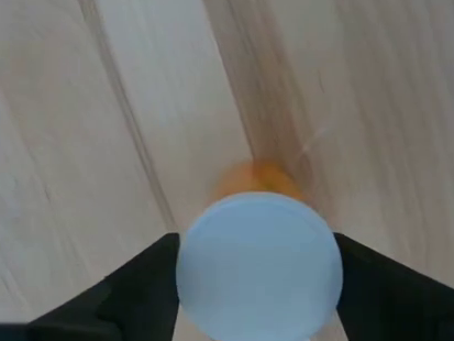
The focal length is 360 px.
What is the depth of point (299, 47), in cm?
13.8
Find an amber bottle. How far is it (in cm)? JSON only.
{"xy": [258, 267], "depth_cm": 9.3}
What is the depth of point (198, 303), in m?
0.097
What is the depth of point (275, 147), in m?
0.150
